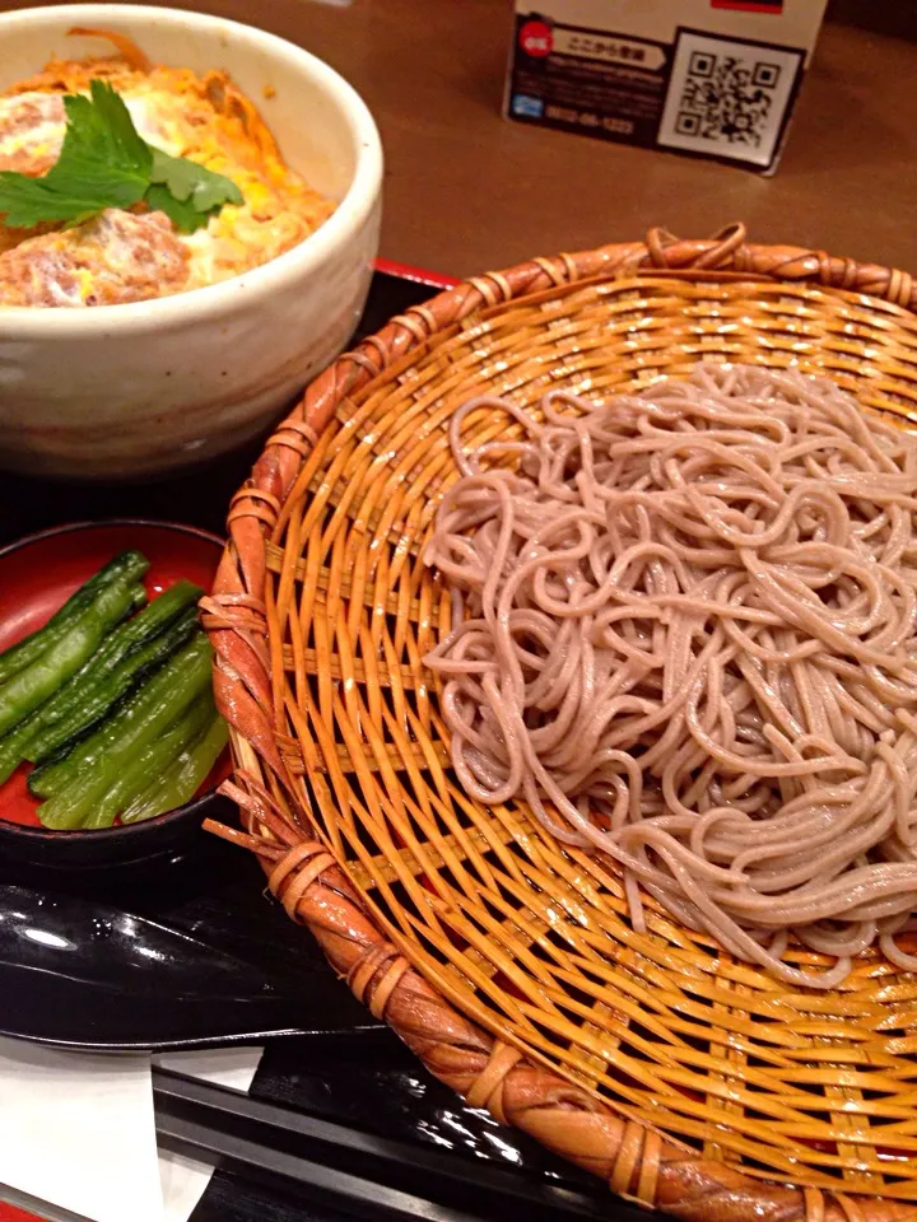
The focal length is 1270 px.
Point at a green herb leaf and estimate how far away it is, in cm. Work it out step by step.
Location: (189, 191)
Edges: (150, 176), (243, 203)
Apparent size = sqrt((243 - 150)**2 + (203 - 176)**2) = 97 px
Real size ~ 2.6 cm
Depth = focal length * real size / apparent size = 1270 * 2.6 / 97 = 34.0 cm
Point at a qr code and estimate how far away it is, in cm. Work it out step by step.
Location: (729, 97)
Edges: (662, 116), (795, 78)
Apparent size = sqrt((795 - 662)**2 + (116 - 78)**2) = 138 px
Real size ~ 5.2 cm
Depth = focal length * real size / apparent size = 1270 * 5.2 / 138 = 47.9 cm
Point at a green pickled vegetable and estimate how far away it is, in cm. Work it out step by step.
Location: (121, 737)
Edges: (42, 821), (210, 648)
Apparent size = sqrt((210 - 42)**2 + (821 - 648)**2) = 241 px
Real size ~ 5.8 cm
Depth = focal length * real size / apparent size = 1270 * 5.8 / 241 = 30.6 cm
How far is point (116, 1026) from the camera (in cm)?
26.9
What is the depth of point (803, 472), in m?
0.34
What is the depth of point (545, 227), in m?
0.50
